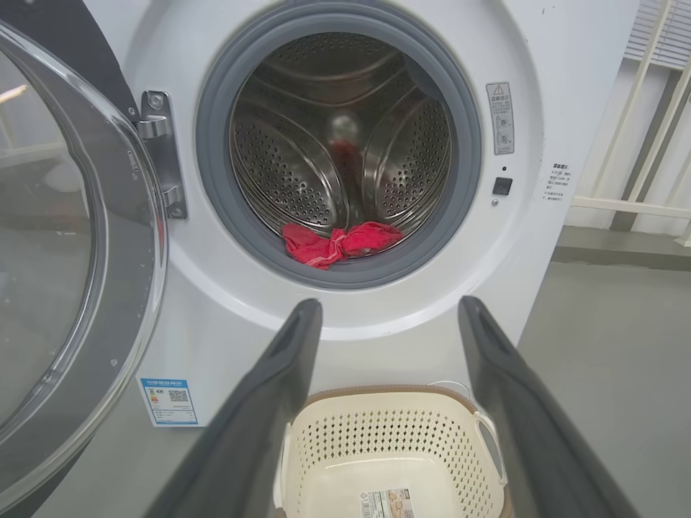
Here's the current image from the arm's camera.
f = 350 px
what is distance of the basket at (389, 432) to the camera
Around 573mm.

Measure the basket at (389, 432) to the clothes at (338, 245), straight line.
Around 327mm.

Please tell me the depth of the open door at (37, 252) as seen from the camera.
Around 289mm.

